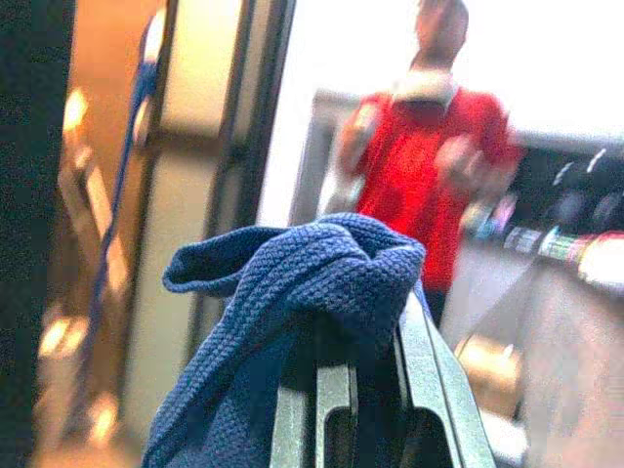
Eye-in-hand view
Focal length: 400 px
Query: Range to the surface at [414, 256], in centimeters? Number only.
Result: 8.2
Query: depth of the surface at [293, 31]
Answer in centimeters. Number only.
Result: 102.7
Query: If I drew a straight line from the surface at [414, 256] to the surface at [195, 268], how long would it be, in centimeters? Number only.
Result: 6.3
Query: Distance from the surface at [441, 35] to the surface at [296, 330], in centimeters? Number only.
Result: 118.2
